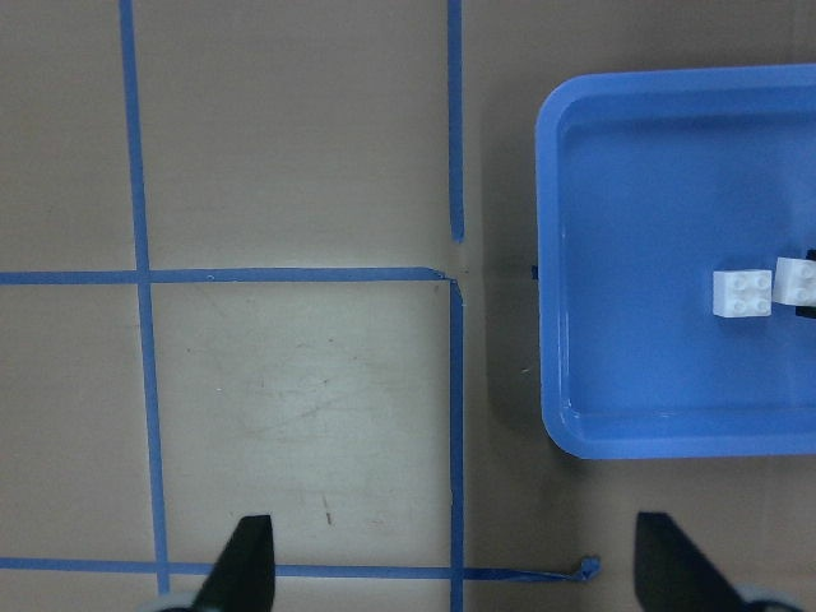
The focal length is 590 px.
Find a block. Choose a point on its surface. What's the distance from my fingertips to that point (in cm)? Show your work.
Where the fingertips would meet: pixel (457, 519), depth ≈ 16.0 cm
Block: pixel (741, 290), depth ≈ 41.3 cm
Ahead = object depth - fingertip depth = 41.3 - 16.0 = 25.3 cm
Right of the fingertips ≈ 21.8 cm
Down from the fingertips ≈ -6.9 cm
Distance = √(ahead² + right² + down²) = √(25.3² + 21.8² + (-6.9)²) = 34.1 cm
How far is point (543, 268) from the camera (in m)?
0.405
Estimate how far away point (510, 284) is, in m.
0.443
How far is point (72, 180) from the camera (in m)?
0.450
